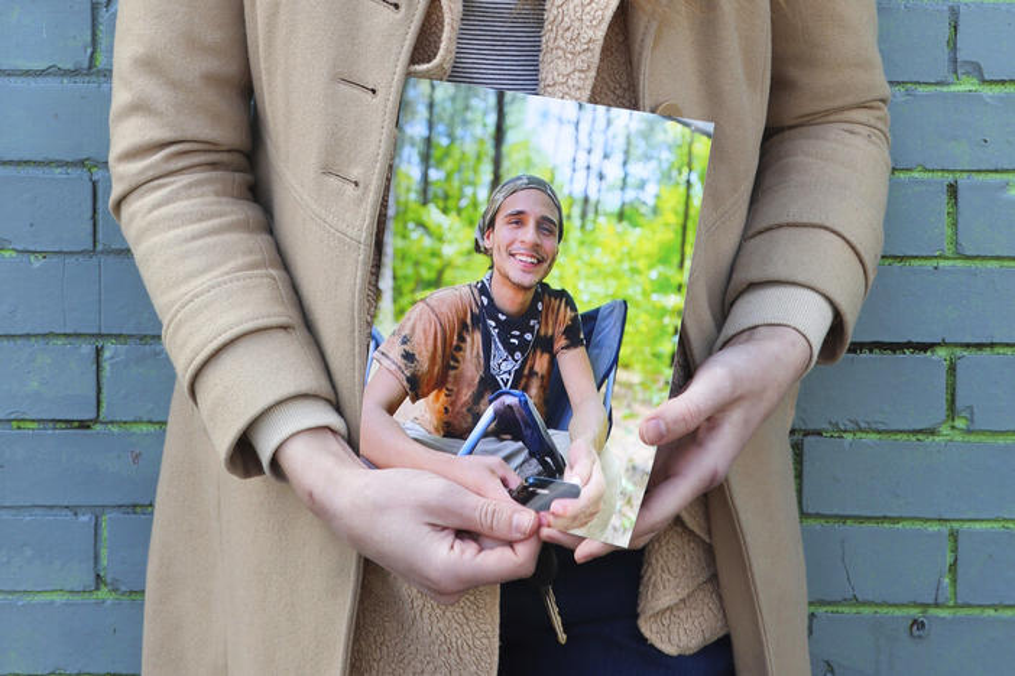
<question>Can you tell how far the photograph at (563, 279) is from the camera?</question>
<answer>0.908 metres</answer>
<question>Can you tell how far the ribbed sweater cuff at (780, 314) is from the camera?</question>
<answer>1.017 metres</answer>
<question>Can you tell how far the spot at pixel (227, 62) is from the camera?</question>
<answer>0.998 metres</answer>
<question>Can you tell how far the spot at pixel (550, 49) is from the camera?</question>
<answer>0.959 metres</answer>
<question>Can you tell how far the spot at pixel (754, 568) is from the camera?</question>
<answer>1.030 metres</answer>
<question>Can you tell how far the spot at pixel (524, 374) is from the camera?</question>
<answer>0.912 metres</answer>
